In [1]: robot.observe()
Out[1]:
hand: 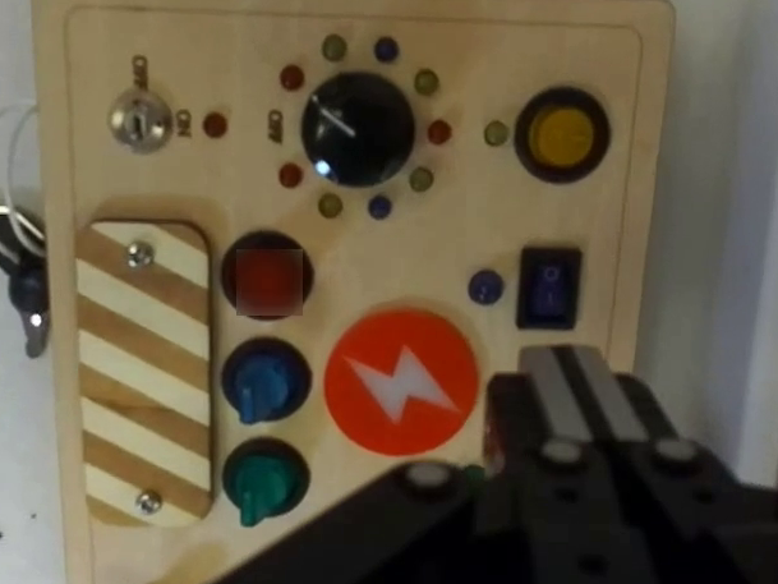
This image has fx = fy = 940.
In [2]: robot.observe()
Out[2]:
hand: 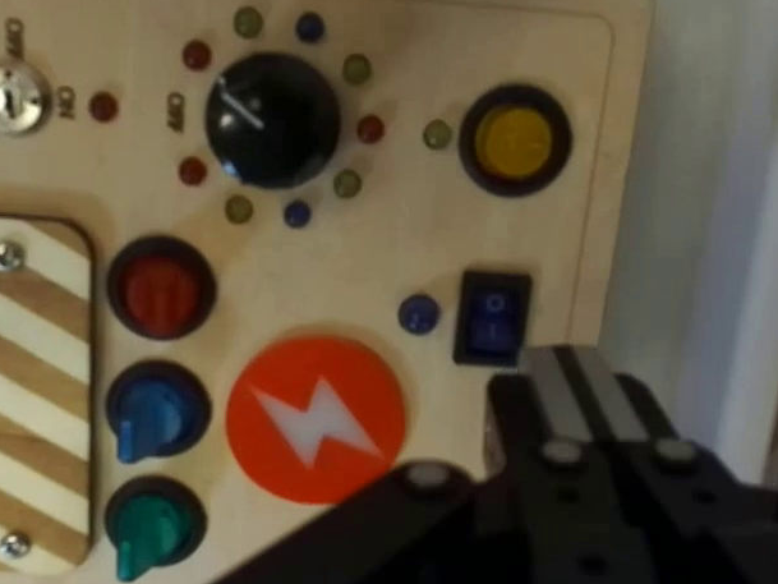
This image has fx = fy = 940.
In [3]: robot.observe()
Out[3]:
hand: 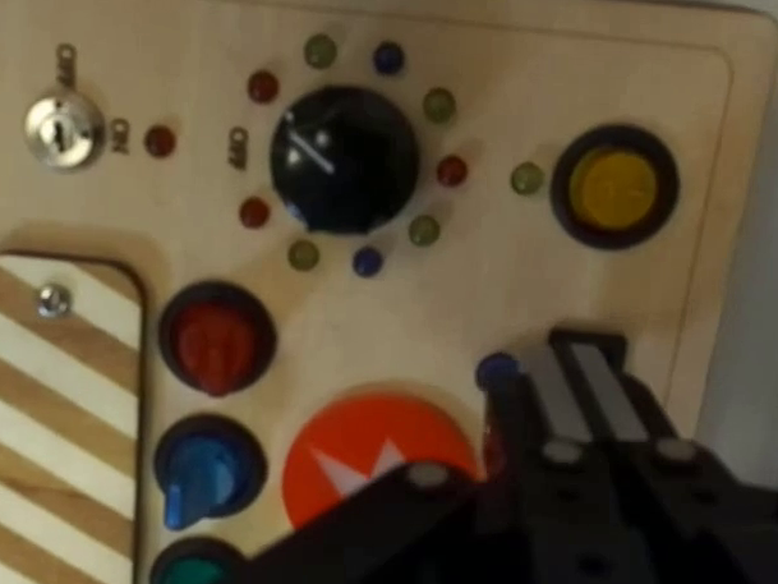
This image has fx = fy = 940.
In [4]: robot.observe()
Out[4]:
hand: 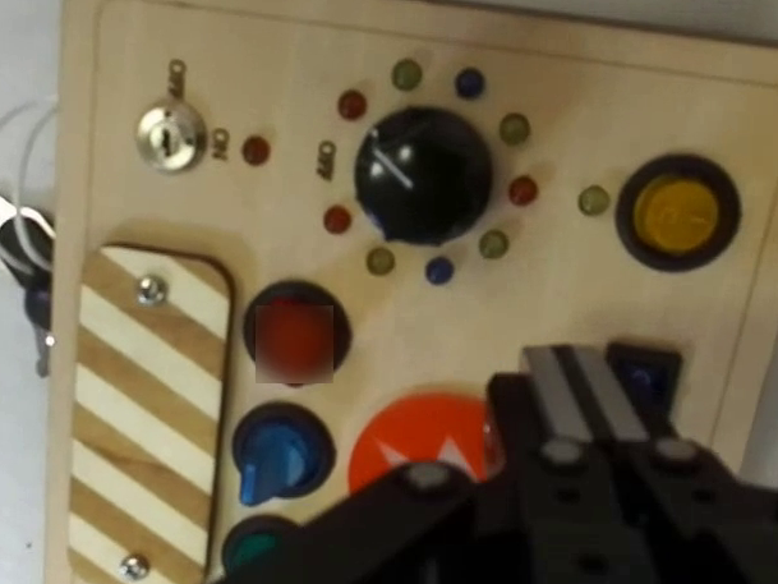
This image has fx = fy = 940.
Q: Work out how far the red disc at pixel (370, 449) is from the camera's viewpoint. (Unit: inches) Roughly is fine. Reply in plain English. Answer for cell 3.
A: Approximately 7 inches.
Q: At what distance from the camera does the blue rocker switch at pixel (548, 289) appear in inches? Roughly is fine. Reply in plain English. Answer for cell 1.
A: Depth: 9 inches.
